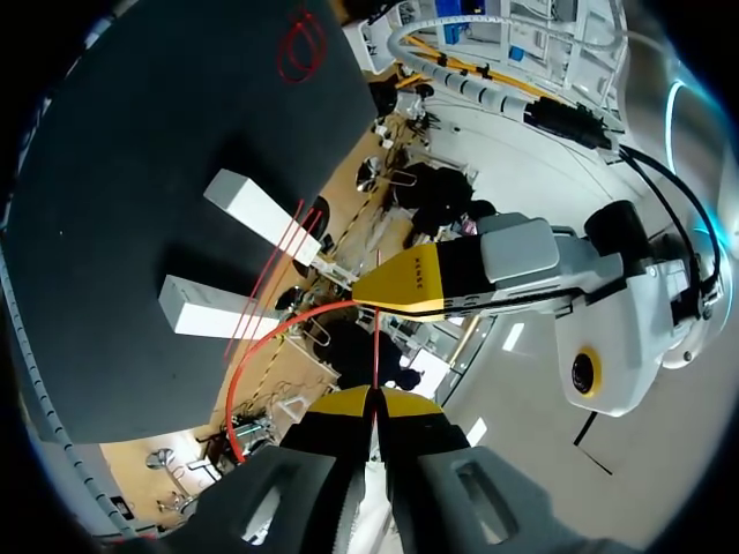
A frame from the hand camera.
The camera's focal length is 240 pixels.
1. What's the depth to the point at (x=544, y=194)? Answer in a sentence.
It's roughly 241 cm from the lens.
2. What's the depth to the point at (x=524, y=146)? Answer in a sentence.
It's roughly 194 cm from the lens.
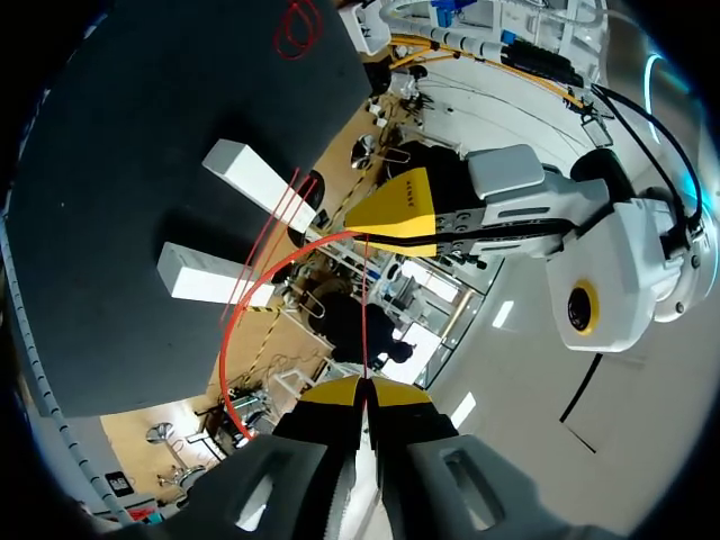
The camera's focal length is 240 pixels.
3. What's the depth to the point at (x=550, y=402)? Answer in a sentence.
It's roughly 137 cm from the lens.
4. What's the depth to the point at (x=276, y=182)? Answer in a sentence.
It's roughly 40 cm from the lens.
